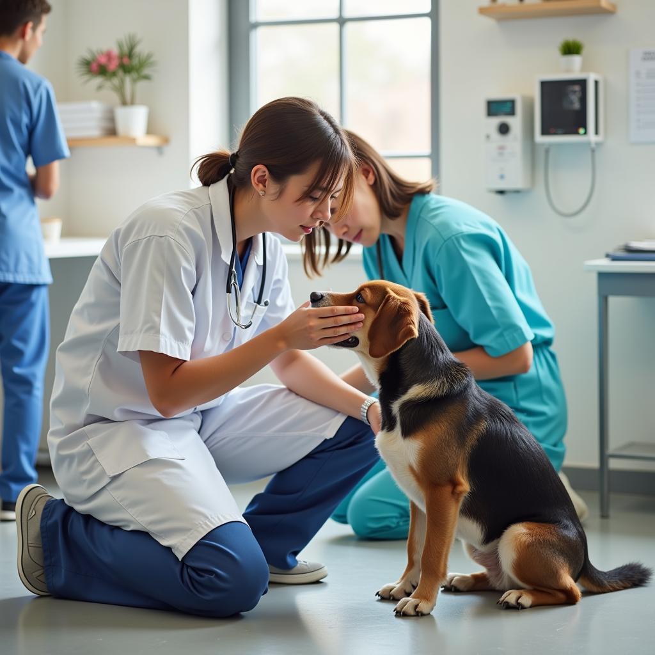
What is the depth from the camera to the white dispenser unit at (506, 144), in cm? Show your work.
Edges: (508, 97), (508, 192)
Real span parallel to the image plane ~ 34.2 cm
Apparent span = 192 - 97 = 95 px
Focal length ~ 1000 px
Depth = focal length * real span / apparent span = 1000 * 34.2 / 95 = 360.0 cm
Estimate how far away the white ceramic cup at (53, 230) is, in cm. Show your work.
Edges: (52, 218), (52, 243)
Real span parallel to the image plane ~ 9.3 cm
Apparent span = 243 - 218 = 25 px
Depth = focal length * real span / apparent span = 1000 * 9.3 / 25 = 372.0 cm
